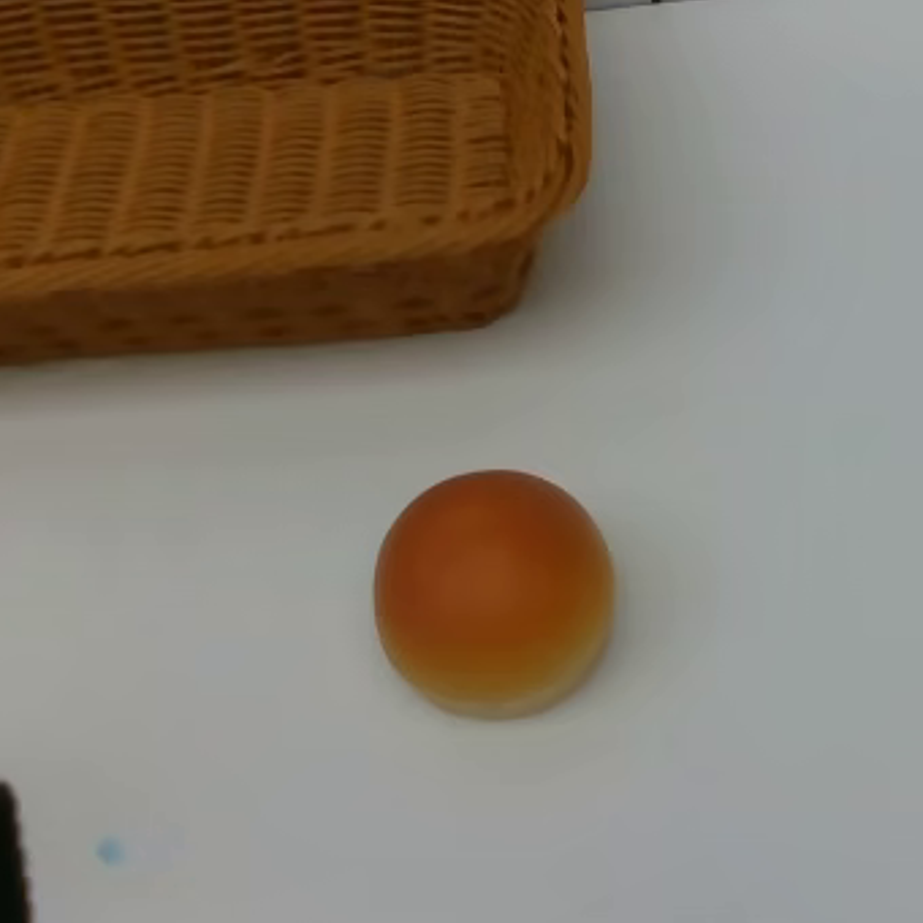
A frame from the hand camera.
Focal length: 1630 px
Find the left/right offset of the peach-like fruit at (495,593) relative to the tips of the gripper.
left 1.4 centimeters
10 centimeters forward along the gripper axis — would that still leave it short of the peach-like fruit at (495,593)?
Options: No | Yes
Yes
